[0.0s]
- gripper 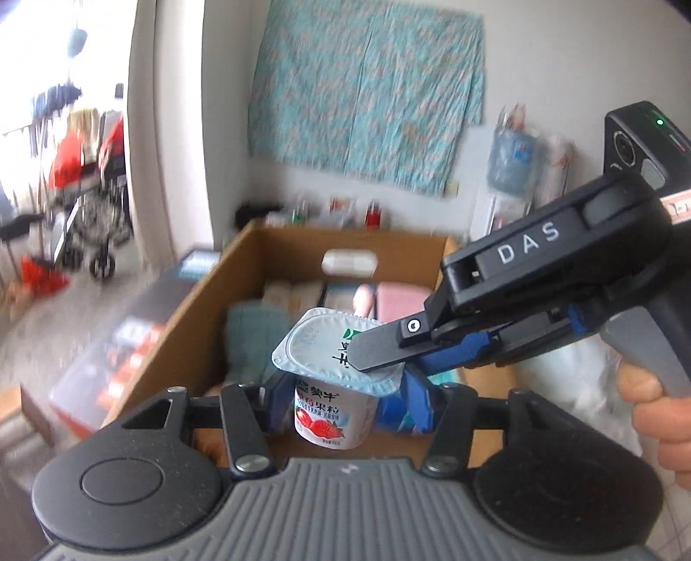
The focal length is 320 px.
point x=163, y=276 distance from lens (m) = 0.6
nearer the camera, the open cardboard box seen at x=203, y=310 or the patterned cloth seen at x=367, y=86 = open cardboard box
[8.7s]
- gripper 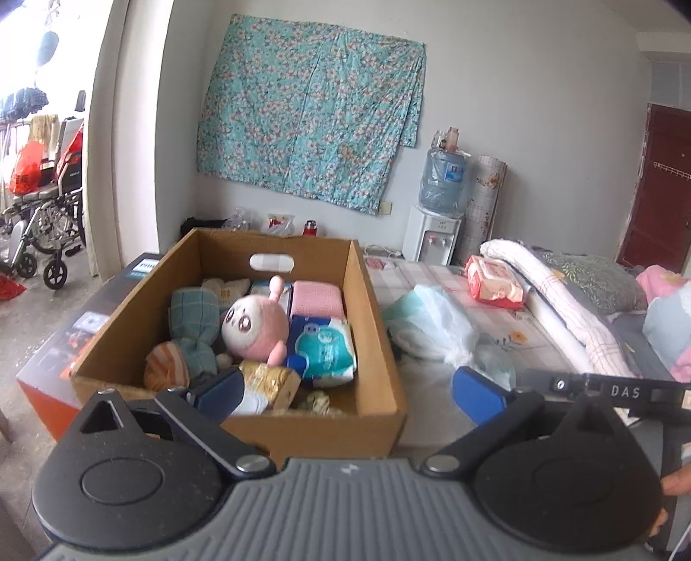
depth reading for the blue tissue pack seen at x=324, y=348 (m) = 0.4
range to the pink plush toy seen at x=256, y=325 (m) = 0.4
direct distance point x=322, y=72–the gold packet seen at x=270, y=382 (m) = 2.0
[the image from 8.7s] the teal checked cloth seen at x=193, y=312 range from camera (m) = 0.4
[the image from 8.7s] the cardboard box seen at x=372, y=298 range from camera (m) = 0.4
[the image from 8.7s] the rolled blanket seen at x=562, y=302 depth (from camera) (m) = 0.6
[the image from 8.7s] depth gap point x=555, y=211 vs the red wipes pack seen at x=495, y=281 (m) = 1.4
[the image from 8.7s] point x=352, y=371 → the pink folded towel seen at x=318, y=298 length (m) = 0.2
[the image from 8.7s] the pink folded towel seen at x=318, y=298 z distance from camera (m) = 0.5
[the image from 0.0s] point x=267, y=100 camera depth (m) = 1.6
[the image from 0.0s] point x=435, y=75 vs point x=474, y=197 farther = point x=474, y=197
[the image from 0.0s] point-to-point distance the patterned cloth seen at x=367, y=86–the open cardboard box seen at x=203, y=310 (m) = 1.8
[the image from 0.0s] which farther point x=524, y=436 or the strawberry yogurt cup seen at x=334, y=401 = strawberry yogurt cup seen at x=334, y=401
